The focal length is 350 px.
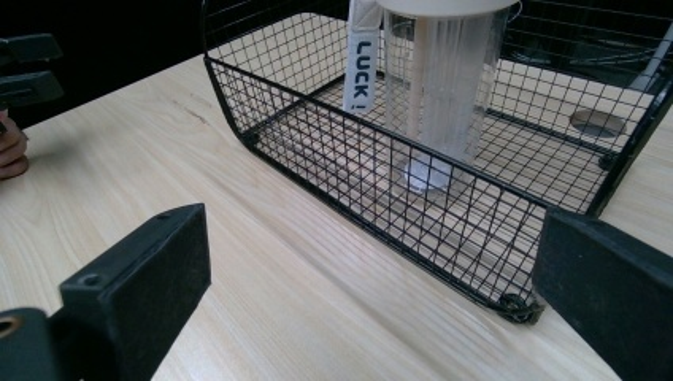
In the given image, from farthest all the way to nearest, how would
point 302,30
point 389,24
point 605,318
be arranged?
point 302,30
point 389,24
point 605,318

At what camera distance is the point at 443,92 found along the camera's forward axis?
0.702 feet

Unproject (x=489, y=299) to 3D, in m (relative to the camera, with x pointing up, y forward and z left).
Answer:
(-0.070, 0.220, -0.098)

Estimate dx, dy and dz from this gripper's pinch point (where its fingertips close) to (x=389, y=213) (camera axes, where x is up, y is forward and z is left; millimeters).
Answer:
(-12, 168, -35)

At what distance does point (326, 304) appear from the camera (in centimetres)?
24.0

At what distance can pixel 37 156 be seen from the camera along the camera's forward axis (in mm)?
409

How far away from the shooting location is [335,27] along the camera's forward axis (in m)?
0.603

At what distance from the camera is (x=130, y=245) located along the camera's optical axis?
6.8 centimetres

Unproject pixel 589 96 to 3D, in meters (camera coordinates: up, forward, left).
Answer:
(0.104, 0.379, -0.281)

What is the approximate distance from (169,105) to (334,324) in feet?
1.269

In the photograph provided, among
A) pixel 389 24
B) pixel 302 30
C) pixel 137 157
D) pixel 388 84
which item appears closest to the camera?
pixel 389 24

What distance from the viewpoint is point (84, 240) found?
12.00 inches

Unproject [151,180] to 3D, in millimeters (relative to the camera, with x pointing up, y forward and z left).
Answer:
(10, 357, 191)

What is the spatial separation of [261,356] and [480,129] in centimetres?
21.3

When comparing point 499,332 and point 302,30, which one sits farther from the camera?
point 302,30

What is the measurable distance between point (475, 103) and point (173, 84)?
0.450m

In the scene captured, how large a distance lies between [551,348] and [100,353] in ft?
0.770

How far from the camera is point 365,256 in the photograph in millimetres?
265

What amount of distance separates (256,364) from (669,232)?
1.009 feet

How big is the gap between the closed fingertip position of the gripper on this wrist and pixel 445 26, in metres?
0.130

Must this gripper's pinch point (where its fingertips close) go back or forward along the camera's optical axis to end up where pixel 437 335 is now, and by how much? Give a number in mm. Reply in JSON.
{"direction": "forward", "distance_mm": 105}

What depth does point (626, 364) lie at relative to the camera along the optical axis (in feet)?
0.219

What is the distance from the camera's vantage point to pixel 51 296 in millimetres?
267

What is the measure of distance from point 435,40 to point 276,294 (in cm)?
19.5

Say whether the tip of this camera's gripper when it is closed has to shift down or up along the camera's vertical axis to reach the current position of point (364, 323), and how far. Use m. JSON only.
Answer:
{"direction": "down", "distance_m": 0.081}

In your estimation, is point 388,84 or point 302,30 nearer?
point 388,84
